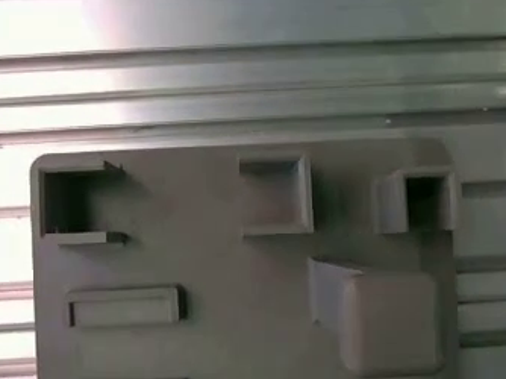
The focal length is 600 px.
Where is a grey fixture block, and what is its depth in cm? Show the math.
Pixel: (381, 311)
Endpoints: (376, 270), (376, 376)
Size in pixels = 376 - 270 = 106 px
Physical size ≈ 3.0 cm
Distance from the camera = focal length * physical size / size in pixels = 600 * 3.0 / 106 = 17.0 cm
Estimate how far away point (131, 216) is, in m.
0.308
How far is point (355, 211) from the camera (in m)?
0.310
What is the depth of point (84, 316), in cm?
29.6
